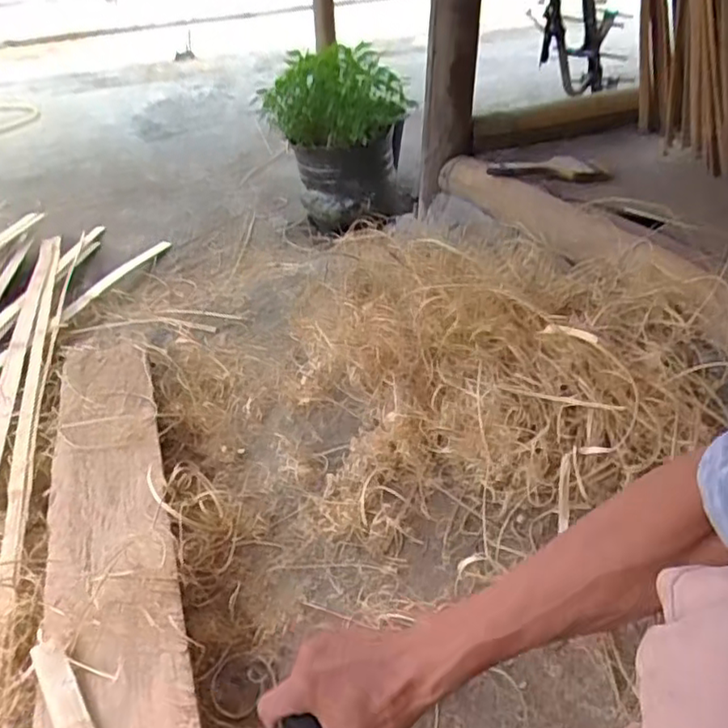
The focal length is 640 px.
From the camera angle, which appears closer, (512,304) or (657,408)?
(657,408)

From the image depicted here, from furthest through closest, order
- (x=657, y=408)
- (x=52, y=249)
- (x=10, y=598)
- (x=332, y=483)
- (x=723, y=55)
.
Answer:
(x=52, y=249)
(x=723, y=55)
(x=332, y=483)
(x=657, y=408)
(x=10, y=598)

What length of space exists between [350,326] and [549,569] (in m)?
0.602

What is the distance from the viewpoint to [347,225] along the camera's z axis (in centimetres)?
145.9

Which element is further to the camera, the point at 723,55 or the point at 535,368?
the point at 723,55

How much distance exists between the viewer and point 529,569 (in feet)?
1.366

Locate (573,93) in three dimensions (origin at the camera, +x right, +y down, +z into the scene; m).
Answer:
(0.484, -0.626, 1.484)

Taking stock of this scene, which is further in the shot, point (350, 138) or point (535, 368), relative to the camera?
point (350, 138)

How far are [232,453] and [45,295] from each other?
24.48 inches

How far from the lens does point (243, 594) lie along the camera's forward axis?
0.693m

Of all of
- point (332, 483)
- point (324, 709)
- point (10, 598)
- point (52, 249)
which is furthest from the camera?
point (52, 249)

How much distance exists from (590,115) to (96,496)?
1.191m

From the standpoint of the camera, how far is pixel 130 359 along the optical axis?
3.119 feet

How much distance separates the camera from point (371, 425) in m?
0.888

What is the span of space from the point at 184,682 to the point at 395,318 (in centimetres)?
55.5

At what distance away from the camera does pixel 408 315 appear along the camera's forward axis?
3.037 ft

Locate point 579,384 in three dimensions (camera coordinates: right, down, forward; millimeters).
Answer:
(257, 25, 766)

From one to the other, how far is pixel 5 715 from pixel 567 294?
792mm

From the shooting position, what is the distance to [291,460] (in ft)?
2.614

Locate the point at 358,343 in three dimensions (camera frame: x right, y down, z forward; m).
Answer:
(-0.008, -0.030, 0.920)

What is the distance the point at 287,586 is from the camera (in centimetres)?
70.1

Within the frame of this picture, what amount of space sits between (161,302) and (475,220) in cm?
62.0

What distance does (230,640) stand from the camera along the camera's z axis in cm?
64.8
